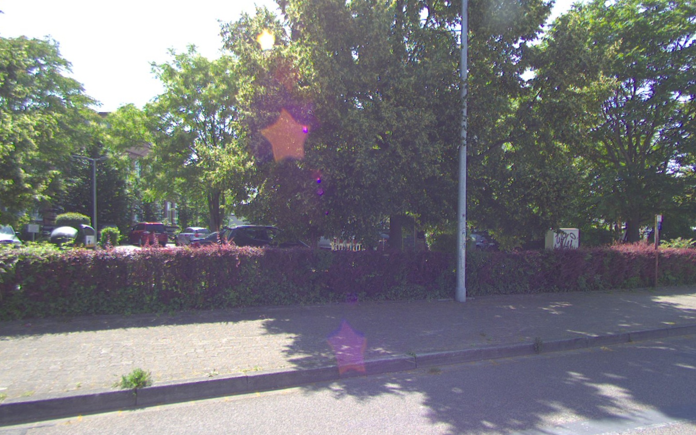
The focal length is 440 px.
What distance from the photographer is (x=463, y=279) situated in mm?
9595

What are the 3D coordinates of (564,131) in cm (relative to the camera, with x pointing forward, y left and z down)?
(1006, -486, -185)

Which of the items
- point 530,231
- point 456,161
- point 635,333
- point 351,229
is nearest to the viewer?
point 635,333

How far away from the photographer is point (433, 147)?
8.92 meters

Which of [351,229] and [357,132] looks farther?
[351,229]

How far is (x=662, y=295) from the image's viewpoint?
10796 mm

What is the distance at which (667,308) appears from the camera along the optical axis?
30.0 feet

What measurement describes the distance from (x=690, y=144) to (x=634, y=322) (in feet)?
45.1

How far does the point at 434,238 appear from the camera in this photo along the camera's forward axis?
56.7ft

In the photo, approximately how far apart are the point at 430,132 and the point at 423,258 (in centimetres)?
254

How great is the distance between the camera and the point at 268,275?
7.60 m

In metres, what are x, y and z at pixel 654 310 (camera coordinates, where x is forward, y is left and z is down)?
(8.67, -5.96, 1.75)

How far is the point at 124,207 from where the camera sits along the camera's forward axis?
120 ft

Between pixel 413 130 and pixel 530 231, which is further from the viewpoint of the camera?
pixel 530 231

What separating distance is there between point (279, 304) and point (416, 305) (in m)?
2.52

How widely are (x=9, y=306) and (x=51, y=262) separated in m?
0.76

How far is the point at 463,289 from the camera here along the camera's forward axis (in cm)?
956

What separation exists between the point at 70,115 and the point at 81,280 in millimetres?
31676

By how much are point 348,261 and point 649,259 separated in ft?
31.5

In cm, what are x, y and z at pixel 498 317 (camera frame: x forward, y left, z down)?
(735, -250, 161)

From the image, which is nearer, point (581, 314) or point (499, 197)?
point (581, 314)

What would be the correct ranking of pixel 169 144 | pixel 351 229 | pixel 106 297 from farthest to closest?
1. pixel 169 144
2. pixel 351 229
3. pixel 106 297

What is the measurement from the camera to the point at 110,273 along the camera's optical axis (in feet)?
21.1
